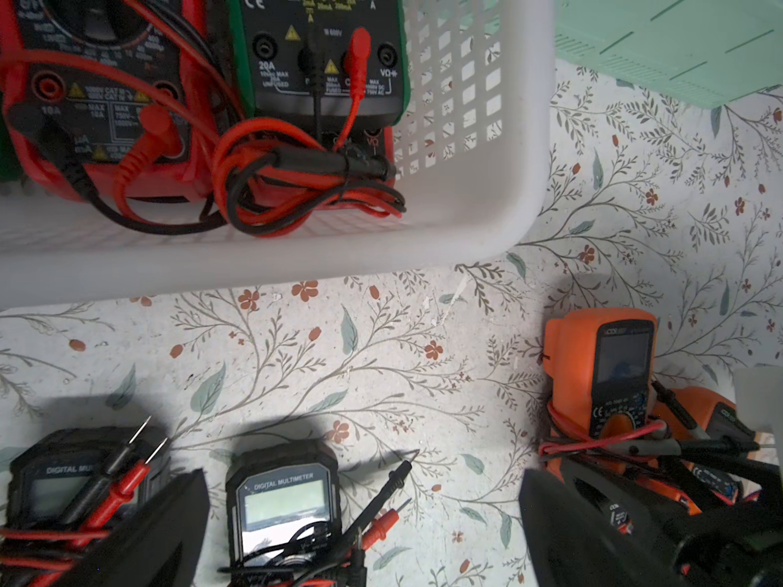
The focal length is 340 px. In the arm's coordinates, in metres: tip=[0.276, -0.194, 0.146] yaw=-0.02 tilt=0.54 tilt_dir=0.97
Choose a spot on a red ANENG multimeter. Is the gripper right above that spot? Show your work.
Red ANENG multimeter: at (98, 30)
Going straight down, the gripper lands at: (296, 375)
Gap right in the picture ~ -0.084 m
Gap up in the picture ~ 0.149 m
Picture right, in the arm's axes = (cos(yaw), sin(yaw)) = (cos(-0.02), sin(-0.02)) = (1.000, -0.020)
Picture up, in the arm's axes = (-sin(yaw), cos(yaw)) = (0.020, 1.000)
Move = gap right * picture right + gap up * picture up = -0.084 * (1.000, -0.020) + 0.149 * (0.020, 1.000) = (-0.081, 0.151) m
New position = tip + move = (0.276, -0.194) + (-0.081, 0.151) = (0.195, -0.043) m
Length of the move = sqrt((-0.081)**2 + 0.151**2) = 0.171 m
Lined up (within 0.02 m)? 0.171 >= 0.02, so no
